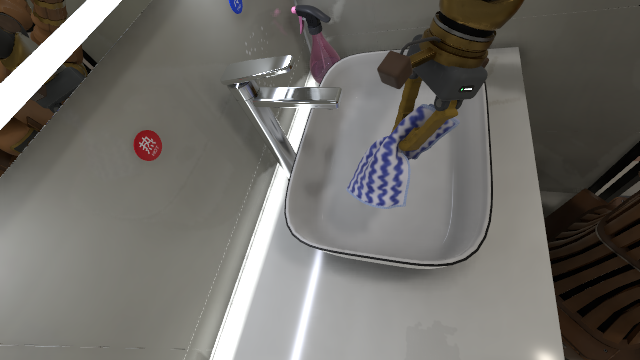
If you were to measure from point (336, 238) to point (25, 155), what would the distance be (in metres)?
0.456

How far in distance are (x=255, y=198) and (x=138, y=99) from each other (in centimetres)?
33.3

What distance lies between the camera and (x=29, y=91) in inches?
9.56

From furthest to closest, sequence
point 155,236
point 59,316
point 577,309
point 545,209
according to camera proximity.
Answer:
1. point 545,209
2. point 577,309
3. point 155,236
4. point 59,316

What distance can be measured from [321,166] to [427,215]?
0.246 meters

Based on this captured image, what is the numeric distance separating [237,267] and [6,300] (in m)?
0.371

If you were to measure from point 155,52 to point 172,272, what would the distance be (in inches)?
12.71

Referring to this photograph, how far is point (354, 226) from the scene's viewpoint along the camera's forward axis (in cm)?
58.2

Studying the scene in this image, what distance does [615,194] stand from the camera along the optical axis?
3.579 ft

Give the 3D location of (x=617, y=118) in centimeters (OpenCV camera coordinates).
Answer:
(90.2, -18.6, 86.8)

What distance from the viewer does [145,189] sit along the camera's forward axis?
1.285ft

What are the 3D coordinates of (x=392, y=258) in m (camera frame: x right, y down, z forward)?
(0.108, 0.117, 0.426)

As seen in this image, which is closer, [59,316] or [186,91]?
[59,316]

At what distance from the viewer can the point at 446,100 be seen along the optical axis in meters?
0.305

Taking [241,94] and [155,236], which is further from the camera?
[241,94]

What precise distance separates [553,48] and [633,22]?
14.1 cm

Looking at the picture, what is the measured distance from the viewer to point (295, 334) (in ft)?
1.744

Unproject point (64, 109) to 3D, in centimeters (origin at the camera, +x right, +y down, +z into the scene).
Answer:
(-26.5, -7.3, 29.7)

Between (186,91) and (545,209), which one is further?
(545,209)

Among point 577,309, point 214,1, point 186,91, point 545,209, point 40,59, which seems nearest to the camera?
point 40,59

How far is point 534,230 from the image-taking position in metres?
0.519

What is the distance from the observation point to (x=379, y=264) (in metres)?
0.557

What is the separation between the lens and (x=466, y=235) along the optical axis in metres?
0.475
